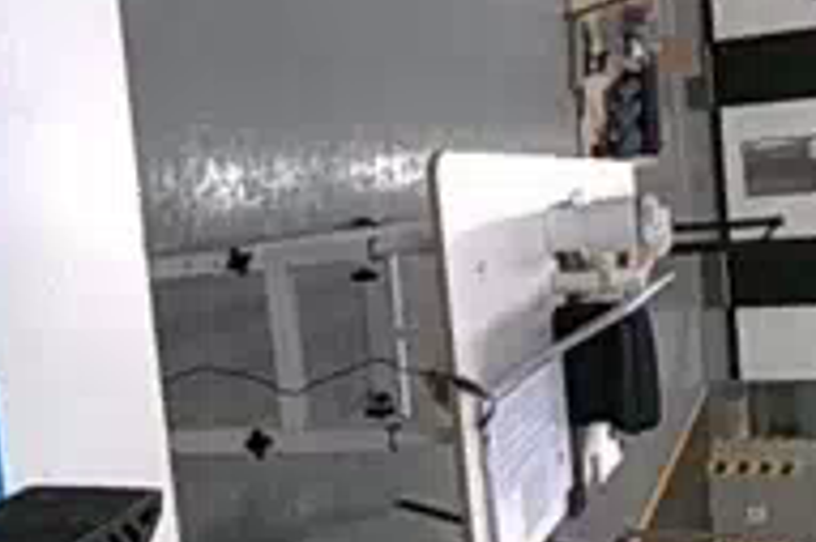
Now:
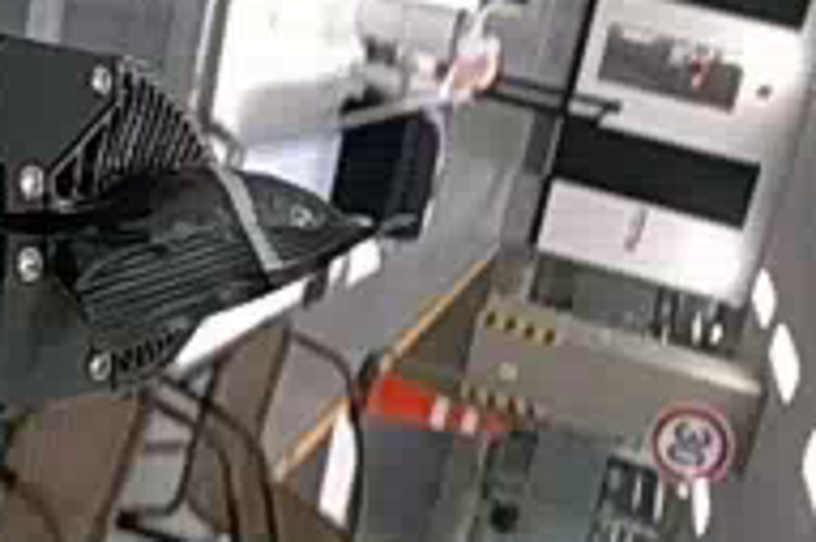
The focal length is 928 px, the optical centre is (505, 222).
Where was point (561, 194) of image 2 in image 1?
[749, 320]
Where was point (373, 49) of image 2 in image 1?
[564, 258]
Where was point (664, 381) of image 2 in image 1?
out of view
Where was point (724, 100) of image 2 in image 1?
out of view
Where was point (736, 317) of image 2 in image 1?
out of view
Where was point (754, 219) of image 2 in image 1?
out of view
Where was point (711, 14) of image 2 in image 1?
out of view
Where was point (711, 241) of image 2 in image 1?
out of view
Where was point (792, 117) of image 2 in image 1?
out of view
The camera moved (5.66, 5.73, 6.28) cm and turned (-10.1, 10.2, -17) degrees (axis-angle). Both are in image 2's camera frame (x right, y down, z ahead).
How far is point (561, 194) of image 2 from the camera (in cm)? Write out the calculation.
In image 1: (749, 320)
Lens distortion: small
With the camera's turn undone = (749, 320) rotated by (10.1, -10.2, 17) degrees = (565, 198)
Disparity in x = 565 − 561 = 4 px, too small to triangulate
Depth ≈ 973.7 cm
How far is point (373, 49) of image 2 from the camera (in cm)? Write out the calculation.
In image 1: (564, 258)
Lens distortion: small
With the camera's turn undone = (564, 258) rotated by (10.1, -10.2, 17) degrees = (411, 87)
Disparity in x = 411 − 373 = 38 px
Pixels from centre = 411 − 505 = -94 px
Depth = (focal length × move right − pixels from centre × move ahead) / disparity = (928 × 5.66 − (-94) × 6.28) / 38 = (5252.48 − (-590.32)) / 38 = 5842.8 / 38 = 153.8 cm
